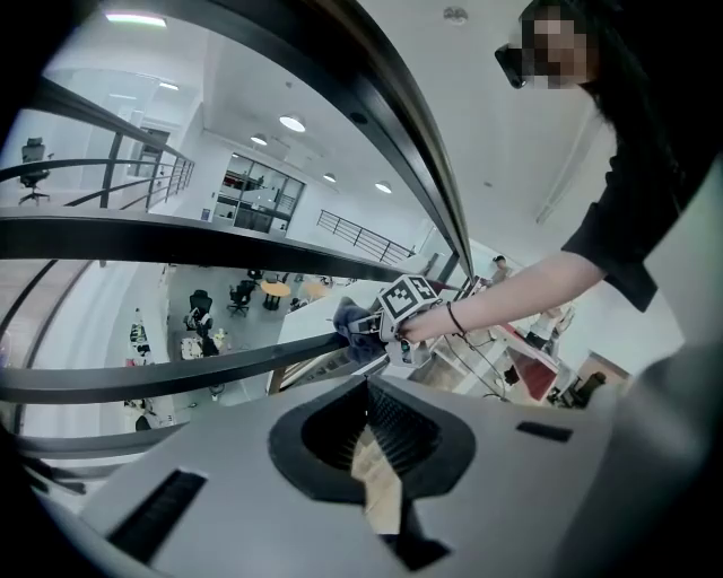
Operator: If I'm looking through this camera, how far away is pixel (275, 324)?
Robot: The camera is 5.01 meters from pixel (275, 324).
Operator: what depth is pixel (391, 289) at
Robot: About 0.30 meters.
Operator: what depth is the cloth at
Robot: 0.37 meters or so.
